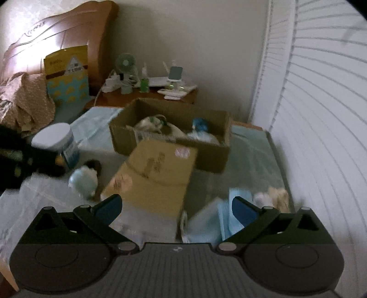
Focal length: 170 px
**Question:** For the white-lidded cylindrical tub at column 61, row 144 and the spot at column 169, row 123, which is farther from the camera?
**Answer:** the spot at column 169, row 123

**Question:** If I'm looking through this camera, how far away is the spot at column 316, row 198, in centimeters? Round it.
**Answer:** around 19cm

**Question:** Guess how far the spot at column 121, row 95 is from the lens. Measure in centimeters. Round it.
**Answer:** around 78cm

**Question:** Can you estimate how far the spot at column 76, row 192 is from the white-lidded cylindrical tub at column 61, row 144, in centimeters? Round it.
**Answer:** around 10cm

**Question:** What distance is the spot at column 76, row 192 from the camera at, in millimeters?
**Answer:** around 225mm

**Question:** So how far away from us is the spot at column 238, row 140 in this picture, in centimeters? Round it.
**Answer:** around 39cm

